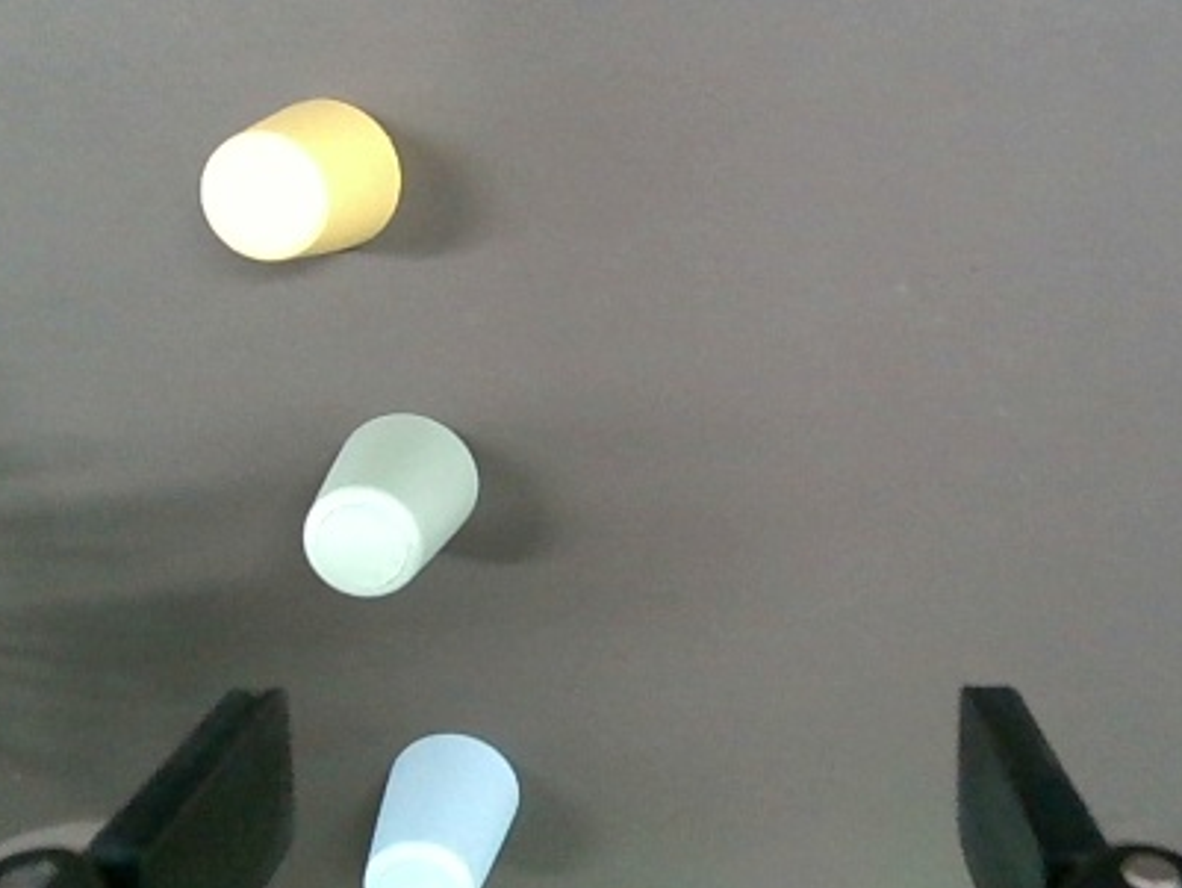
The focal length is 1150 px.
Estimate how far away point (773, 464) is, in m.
0.610
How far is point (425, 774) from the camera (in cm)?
62.8
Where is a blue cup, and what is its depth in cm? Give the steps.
Location: (443, 833)
Edge pixels: (379, 819), (501, 854)
Size in pixels = √((501 − 379)² + (854 − 819)²) = 127 px
True size ≈ 6.8 cm
Distance from the camera = focal length × true size / size in pixels = 1150 × 6.8 / 127 = 61.6 cm
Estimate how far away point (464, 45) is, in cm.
55.8
